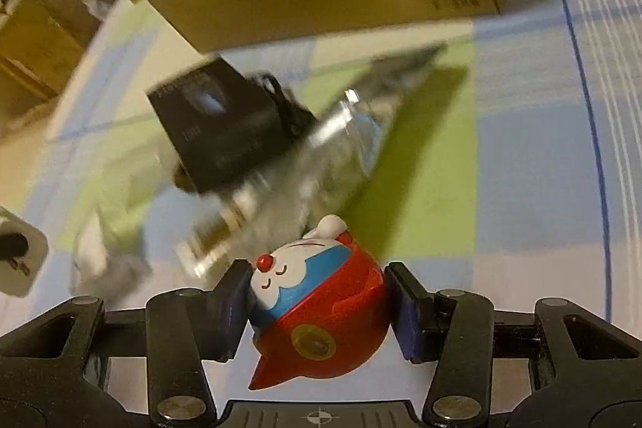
[INFO] the red Doraemon toy measured width: 3.4 cm
